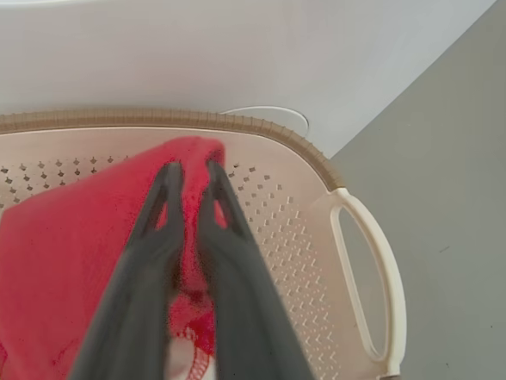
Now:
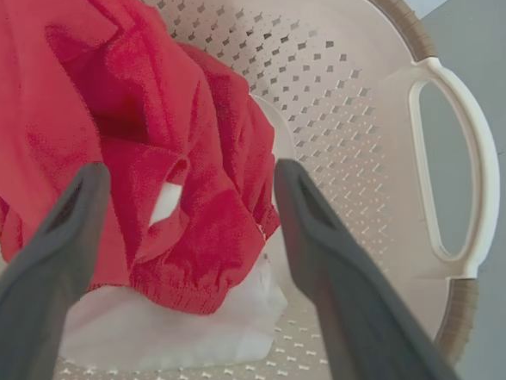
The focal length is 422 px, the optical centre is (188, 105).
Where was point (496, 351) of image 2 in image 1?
out of view
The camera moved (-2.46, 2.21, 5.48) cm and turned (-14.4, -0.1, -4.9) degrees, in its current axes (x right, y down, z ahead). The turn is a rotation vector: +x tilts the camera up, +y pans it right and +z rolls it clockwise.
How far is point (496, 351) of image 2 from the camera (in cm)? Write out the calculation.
Match in image 1: out of view, so can't triangulate
Depth: about 34.3 cm
